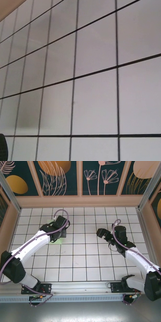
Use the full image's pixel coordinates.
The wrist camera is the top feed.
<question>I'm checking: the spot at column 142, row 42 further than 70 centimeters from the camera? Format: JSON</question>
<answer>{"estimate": false}</answer>
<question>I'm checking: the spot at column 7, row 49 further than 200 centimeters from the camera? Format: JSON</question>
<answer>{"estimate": false}</answer>
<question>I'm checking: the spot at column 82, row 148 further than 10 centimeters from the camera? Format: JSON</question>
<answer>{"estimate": true}</answer>
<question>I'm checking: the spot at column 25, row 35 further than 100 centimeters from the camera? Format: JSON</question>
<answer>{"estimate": false}</answer>
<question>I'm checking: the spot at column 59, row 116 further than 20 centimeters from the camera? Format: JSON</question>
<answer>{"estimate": true}</answer>
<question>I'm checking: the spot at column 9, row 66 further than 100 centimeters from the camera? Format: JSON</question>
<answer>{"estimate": false}</answer>
